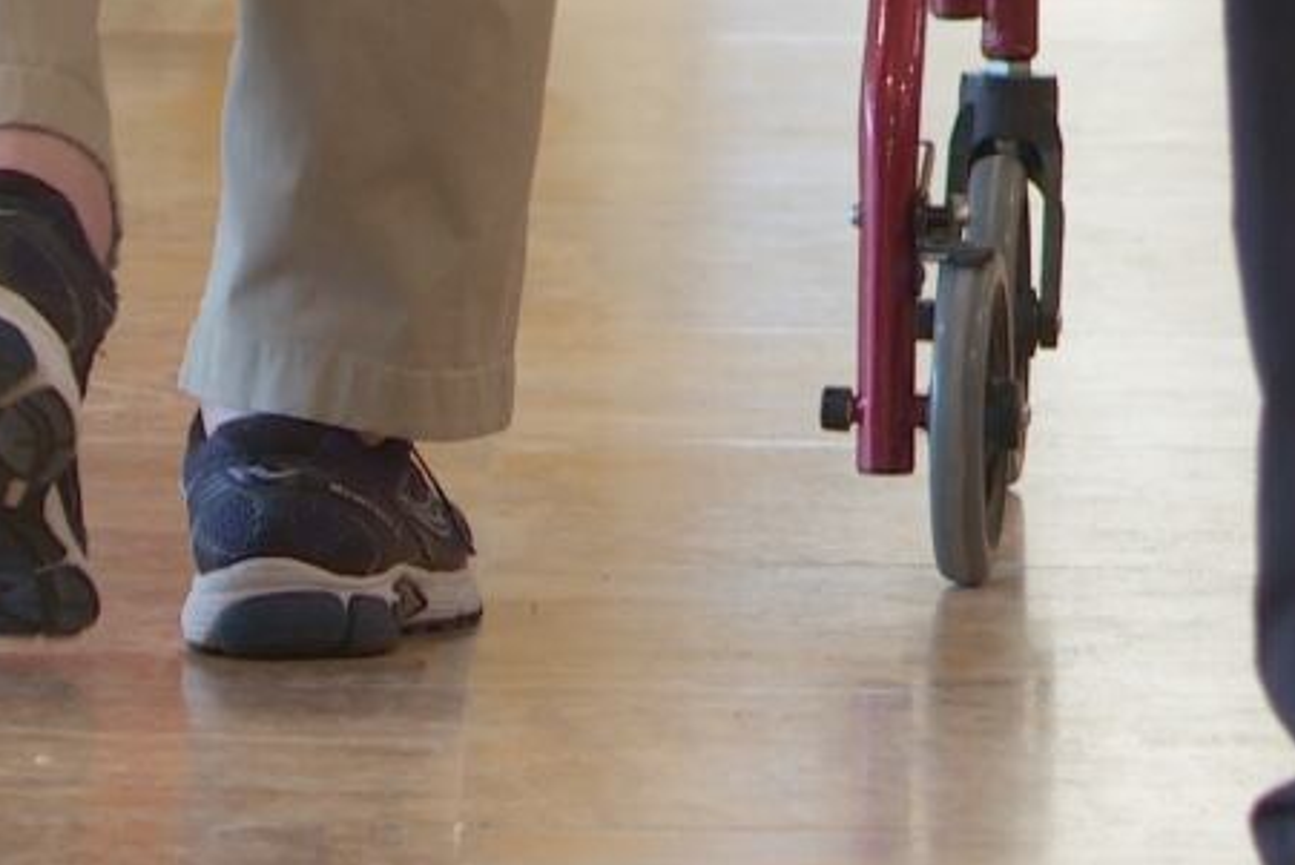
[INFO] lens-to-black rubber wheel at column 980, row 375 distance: 8.5 ft
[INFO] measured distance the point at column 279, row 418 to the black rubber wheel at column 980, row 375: 1.0 ft
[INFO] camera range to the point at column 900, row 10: 8.5 ft
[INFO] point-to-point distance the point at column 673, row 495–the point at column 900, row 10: 1.1 ft
